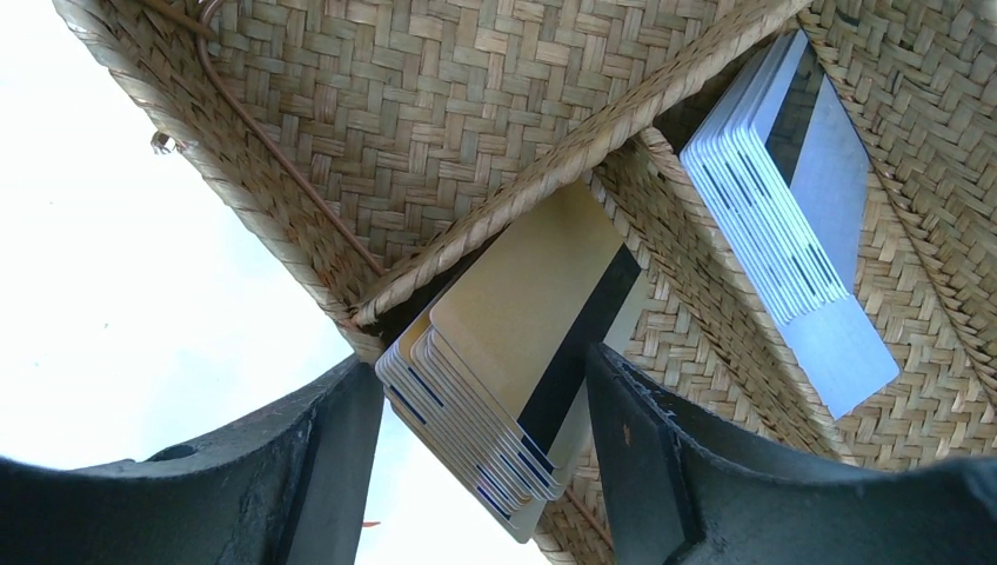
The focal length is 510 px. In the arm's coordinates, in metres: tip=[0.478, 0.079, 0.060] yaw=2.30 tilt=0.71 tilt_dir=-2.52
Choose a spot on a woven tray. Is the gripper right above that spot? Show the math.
Woven tray: at (434, 108)
Where the gripper would land: (485, 356)
Gap right in the picture: about -0.014 m
Gap up in the picture: about 0.074 m
Picture right, in the arm's axes = (cos(yaw), sin(yaw)) = (cos(2.30), sin(2.30)) = (-0.666, 0.746)
Picture up, in the arm's axes = (-sin(yaw), cos(yaw)) = (-0.746, -0.666)
Move = gap right * picture right + gap up * picture up = -0.014 * (-0.666, 0.746) + 0.074 * (-0.746, -0.666) = (-0.046, -0.060) m
Goal = tip + move = (0.478, 0.079) + (-0.046, -0.060) = (0.432, 0.019) m
Distance to move = sqrt((-0.046)^2 + (-0.060)^2) = 0.076 m
Lined up (within 0.02 m)? 0.076 >= 0.02, so no
